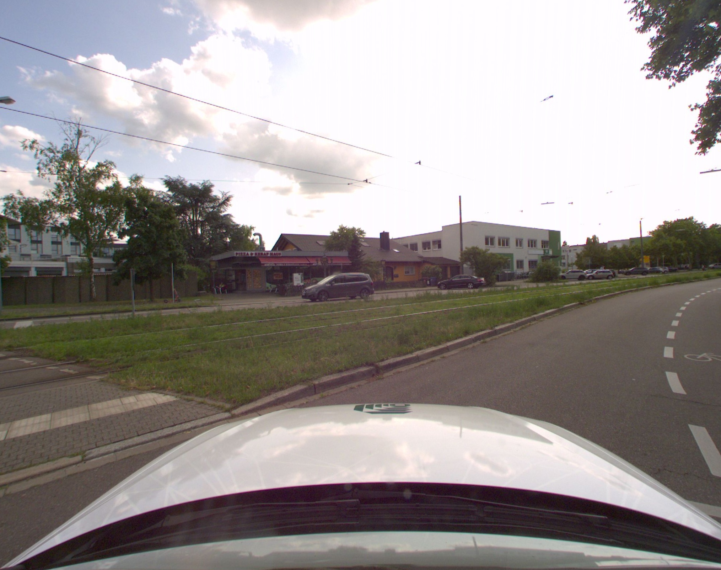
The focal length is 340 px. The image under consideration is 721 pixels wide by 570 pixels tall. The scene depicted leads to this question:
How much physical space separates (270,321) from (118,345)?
4698 millimetres

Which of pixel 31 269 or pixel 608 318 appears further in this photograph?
pixel 31 269

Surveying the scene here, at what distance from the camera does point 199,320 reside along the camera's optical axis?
41.5ft

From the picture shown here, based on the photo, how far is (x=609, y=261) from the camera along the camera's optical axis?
225 feet

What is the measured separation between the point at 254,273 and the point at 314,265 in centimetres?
606

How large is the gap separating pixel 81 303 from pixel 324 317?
2660 centimetres

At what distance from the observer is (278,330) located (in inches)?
390

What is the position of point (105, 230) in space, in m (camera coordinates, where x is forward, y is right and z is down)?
(26.87, -19.19, -4.08)

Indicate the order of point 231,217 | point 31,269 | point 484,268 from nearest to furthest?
point 484,268
point 31,269
point 231,217

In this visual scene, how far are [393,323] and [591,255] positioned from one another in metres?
77.1

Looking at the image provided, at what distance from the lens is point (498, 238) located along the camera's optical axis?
183 feet

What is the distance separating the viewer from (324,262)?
32.8 metres

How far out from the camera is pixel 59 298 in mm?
30277

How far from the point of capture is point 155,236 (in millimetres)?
26153

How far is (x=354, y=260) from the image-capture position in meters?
37.8

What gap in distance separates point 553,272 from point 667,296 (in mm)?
29082

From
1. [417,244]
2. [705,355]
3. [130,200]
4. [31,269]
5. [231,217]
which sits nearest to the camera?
[705,355]

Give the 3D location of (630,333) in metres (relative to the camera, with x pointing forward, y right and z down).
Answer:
(7.70, 6.24, 1.09)

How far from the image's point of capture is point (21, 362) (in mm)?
7086

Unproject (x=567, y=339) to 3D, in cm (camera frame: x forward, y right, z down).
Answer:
(718, 442, 114)

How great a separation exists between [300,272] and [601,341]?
3113 cm

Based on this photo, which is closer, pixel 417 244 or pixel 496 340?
pixel 496 340

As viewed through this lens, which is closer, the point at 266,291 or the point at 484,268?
the point at 266,291
